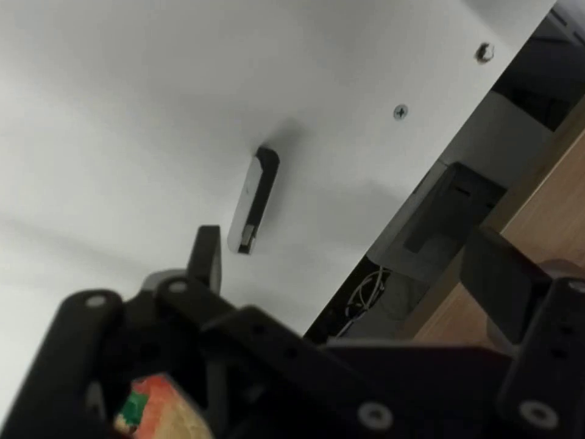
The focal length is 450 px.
Question: Let me know the depth of the spot seen at 166,411. Report lengths in centimeters. Answer in JSON.
Answer: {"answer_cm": 21.6}

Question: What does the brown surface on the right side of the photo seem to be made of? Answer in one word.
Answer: Wood

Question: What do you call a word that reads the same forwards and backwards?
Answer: A palindrome

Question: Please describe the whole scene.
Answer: A slim black and silver object lies on a plain white surface with a couple of screws near its edge. Dark gripper parts fill the bottom of the view, with something red, green and tan partly visible between them. On the right, past the edge of the white surface, there are a wooden surface, some grey and dark items and a tangle of light cable.

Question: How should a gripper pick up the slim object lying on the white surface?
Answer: Close the fingers gently across its narrow width near the middle, then lift straight up.

Question: distance from camera to the spot seen at 254,197? Report lengths in centimeters. Answer in JSON.
Answer: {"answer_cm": 20.8}

Question: Say which is nearer to the lens: the surface at 22,192 or the surface at 528,219. Answer in JSON.
Answer: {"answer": "surface at 22,192"}

Question: is the surface at 339,136 further away than 50 cm from cam
Answer in JSON.
Answer: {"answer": false}

